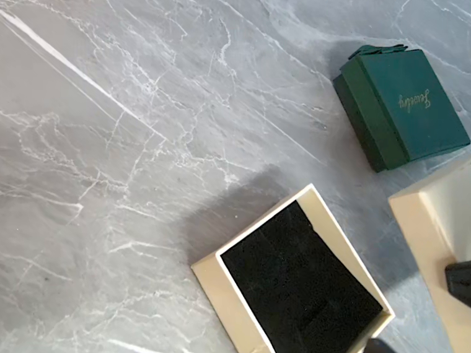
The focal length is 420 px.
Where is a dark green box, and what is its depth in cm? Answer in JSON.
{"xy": [407, 124], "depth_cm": 31.6}
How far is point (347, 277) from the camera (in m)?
0.25
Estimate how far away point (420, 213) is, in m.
0.23
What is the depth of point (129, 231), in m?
0.24
